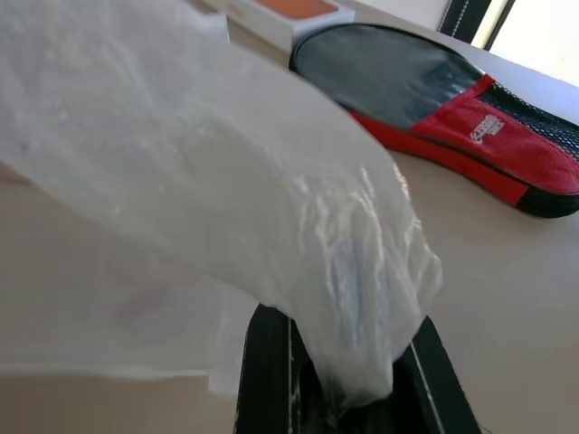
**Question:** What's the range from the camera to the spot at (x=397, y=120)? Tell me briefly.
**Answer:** About 28.0 cm from the camera.

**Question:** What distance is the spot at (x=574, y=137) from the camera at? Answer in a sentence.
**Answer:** The spot at (x=574, y=137) sits about 28.2 cm away.

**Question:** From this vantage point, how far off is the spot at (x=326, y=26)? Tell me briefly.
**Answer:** 37.1 cm or so.

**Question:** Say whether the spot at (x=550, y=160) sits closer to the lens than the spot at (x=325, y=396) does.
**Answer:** No.

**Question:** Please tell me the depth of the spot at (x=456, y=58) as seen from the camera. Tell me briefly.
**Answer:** About 36.1 cm.

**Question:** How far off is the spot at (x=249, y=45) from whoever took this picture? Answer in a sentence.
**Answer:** The spot at (x=249, y=45) sits about 36.6 cm away.

